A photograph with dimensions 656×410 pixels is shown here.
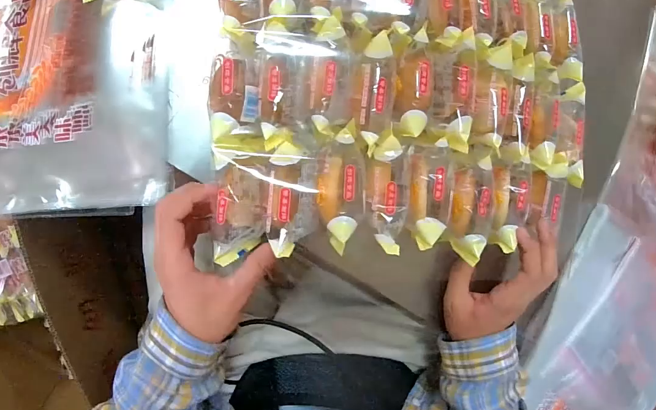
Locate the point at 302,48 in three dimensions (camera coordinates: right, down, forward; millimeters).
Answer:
(-19, -113, 256)

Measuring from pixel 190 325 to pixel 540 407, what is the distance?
451mm

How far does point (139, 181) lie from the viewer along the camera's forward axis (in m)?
0.311

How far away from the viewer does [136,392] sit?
0.928 ft

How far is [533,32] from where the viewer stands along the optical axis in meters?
0.288

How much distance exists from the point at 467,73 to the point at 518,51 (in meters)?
0.068

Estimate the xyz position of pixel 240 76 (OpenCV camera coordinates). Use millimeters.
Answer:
(-62, -94, 256)

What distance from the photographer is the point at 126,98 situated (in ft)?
0.986

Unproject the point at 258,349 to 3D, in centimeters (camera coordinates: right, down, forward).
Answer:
(-8.2, 16.6, 41.2)

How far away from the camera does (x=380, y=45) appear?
0.875 ft

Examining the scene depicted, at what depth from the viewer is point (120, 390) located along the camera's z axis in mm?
292

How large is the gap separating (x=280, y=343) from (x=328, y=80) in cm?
29.7

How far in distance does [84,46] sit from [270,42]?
0.193 meters

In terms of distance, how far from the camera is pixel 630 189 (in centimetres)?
39.7

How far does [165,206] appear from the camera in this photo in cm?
27.1

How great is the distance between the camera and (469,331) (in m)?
0.336
